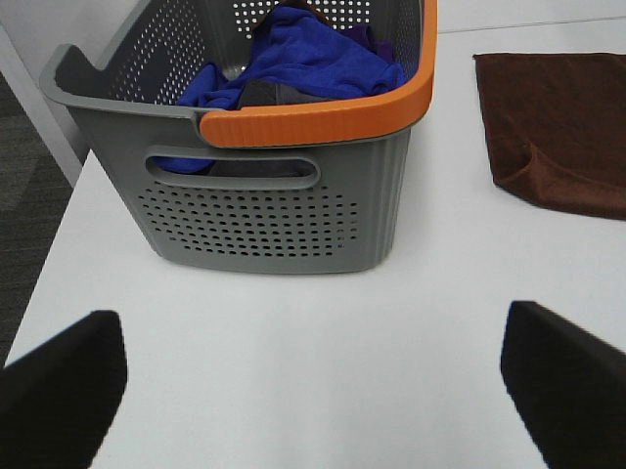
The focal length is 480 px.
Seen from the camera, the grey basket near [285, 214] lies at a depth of 36.5 centimeters.
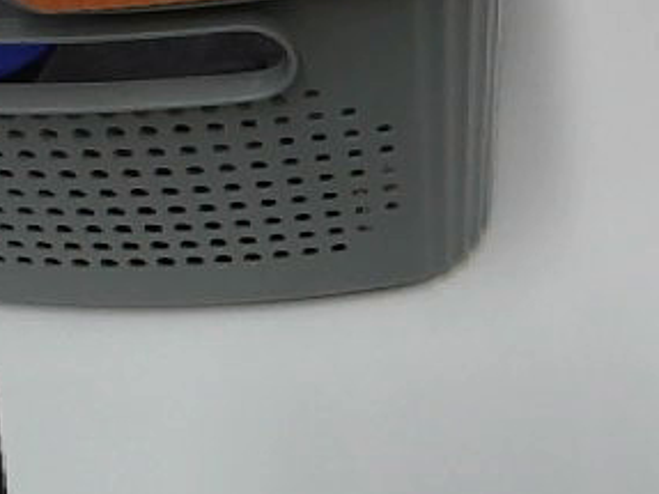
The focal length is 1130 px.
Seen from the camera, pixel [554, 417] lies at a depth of 40.0 centimeters.
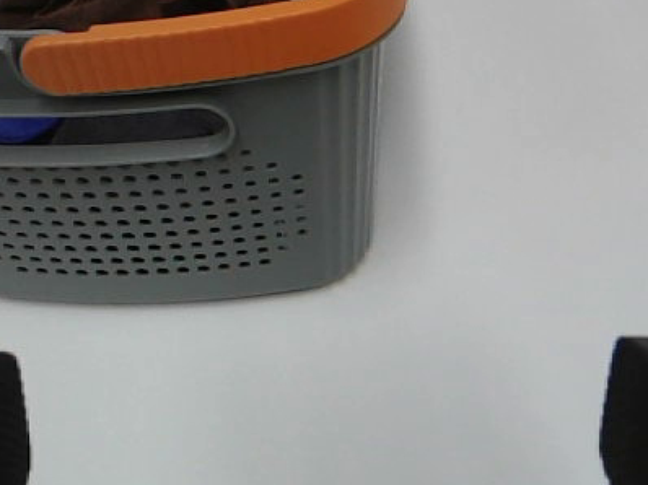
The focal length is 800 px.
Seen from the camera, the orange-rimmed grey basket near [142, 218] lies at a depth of 37.4 centimeters.
